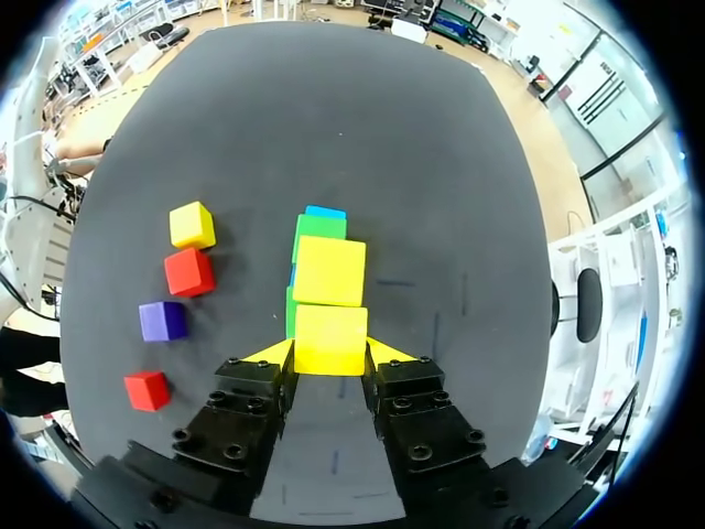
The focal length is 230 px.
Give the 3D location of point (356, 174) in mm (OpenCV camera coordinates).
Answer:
(18, -80, 216)

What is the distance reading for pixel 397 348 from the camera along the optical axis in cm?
18.3

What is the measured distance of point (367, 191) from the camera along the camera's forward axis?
21.3 centimetres

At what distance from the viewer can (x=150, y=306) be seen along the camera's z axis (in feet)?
0.442

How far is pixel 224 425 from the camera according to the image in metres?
0.049

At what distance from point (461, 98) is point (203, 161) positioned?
0.390 meters

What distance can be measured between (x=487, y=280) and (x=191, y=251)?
0.276 m

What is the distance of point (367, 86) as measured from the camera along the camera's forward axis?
0.253 m

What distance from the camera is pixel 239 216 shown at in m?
0.192

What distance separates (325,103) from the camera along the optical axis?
0.773 ft

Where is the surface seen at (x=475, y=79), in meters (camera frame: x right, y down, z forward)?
(0.287, -0.369, 0.313)

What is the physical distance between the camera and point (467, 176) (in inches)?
9.31

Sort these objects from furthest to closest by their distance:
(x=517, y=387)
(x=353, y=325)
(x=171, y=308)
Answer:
(x=517, y=387), (x=171, y=308), (x=353, y=325)

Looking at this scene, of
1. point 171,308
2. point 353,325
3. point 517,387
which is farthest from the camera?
point 517,387

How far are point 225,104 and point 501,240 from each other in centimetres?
37.5

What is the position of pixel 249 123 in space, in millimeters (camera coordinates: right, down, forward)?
(-98, -149, 217)

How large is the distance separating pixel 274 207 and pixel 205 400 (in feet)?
0.608

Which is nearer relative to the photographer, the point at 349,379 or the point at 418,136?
the point at 349,379

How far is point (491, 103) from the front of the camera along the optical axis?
0.298 m

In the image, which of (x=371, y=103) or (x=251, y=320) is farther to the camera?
(x=371, y=103)

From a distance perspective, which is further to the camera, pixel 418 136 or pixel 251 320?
pixel 418 136

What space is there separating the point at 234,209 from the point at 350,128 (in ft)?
0.497

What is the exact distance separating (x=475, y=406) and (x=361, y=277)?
21.7 cm
